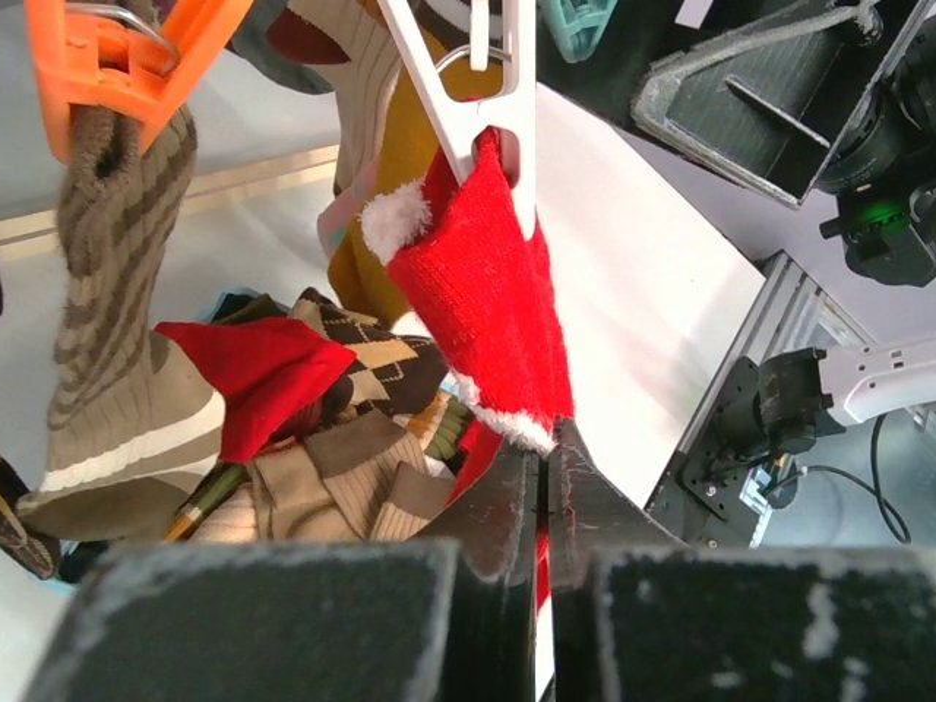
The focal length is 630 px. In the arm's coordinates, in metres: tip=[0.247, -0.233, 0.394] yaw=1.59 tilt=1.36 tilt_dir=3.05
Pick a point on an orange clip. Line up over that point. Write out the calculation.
Orange clip: pixel (122, 65)
Going straight down, the gripper lands at: (320, 587)
Error right in the image ~ -0.097 m
Error up in the image ~ 0.049 m
Image right, in the arm's axes = (cos(yaw), sin(yaw)) = (cos(1.59), sin(1.59)) = (-0.019, 1.000)
Image up, in the arm's axes = (-sin(yaw), cos(yaw)) = (-1.000, -0.019)
Move = error right * image right + error up * image up = -0.097 * (-0.019, 1.000) + 0.049 * (-1.000, -0.019) = (-0.047, -0.098) m
Target = tip + move = (0.247, -0.233) + (-0.047, -0.098) = (0.200, -0.331) m
Distance to move = sqrt((-0.047)**2 + (-0.098)**2) = 0.109 m
Already lined up (within 0.02 m)? 0.109 >= 0.02, so no
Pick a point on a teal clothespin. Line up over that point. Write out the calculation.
Teal clothespin: pixel (582, 29)
Going straight down, the gripper lands at: (320, 587)
Error right in the image ~ 0.020 m
Error up in the image ~ 0.166 m
Image right, in the arm's axes = (cos(yaw), sin(yaw)) = (cos(1.59), sin(1.59)) = (-0.019, 1.000)
Image up, in the arm's axes = (-sin(yaw), cos(yaw)) = (-1.000, -0.019)
Move = error right * image right + error up * image up = 0.020 * (-0.019, 1.000) + 0.166 * (-1.000, -0.019) = (-0.166, 0.017) m
Target = tip + move = (0.247, -0.233) + (-0.166, 0.017) = (0.081, -0.216) m
Distance to move = sqrt((-0.166)**2 + 0.017**2) = 0.167 m
Already lined up (within 0.02 m)? 0.167 >= 0.02, so no
